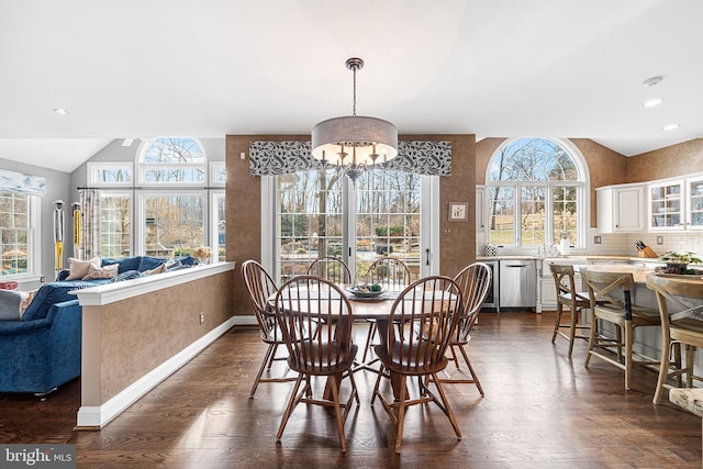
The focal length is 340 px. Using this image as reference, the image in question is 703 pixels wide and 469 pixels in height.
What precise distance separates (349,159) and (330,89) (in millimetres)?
857

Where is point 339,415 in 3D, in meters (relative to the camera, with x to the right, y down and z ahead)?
(-0.07, 1.05, 1.94)

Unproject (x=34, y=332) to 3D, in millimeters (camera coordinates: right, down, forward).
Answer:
(-2292, 707, 2430)

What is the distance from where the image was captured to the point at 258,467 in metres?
1.78

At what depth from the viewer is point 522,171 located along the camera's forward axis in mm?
5984

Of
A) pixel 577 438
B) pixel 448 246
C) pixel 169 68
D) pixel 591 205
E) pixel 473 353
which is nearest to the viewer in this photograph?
pixel 577 438

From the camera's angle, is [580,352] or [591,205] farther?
[591,205]

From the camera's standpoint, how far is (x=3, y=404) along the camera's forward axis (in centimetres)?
240

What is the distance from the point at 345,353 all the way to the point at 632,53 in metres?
3.11

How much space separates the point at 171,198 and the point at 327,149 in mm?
5275

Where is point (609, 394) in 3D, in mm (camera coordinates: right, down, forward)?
(1960, 1221, 2557)

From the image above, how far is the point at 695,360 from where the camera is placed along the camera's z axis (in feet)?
8.80

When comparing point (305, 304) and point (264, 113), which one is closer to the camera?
point (305, 304)

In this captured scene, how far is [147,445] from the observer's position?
1.96 meters

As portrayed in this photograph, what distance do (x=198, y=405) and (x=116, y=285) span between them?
1.02 meters

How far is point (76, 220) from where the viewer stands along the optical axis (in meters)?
6.51

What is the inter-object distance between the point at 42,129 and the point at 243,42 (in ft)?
12.4

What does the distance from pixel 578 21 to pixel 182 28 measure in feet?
8.66

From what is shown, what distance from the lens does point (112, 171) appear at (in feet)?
22.4

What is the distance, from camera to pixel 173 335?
3006 mm

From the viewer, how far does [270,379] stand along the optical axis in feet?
8.75

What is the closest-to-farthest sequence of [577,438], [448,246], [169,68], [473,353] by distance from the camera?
1. [577,438]
2. [169,68]
3. [473,353]
4. [448,246]

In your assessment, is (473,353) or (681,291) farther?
(473,353)
